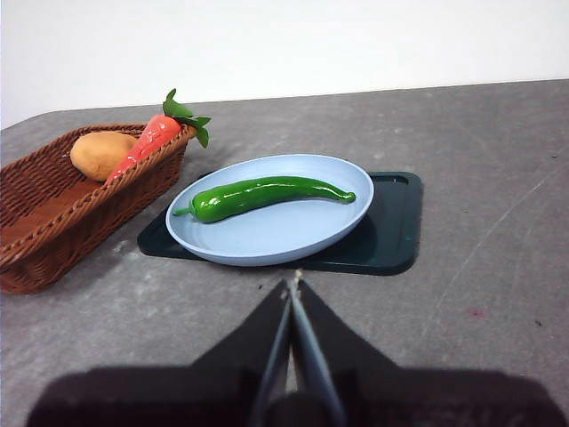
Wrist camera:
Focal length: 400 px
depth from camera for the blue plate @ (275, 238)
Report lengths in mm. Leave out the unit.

368

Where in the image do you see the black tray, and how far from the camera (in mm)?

(391, 231), 354 mm

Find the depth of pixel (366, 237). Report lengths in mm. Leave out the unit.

352

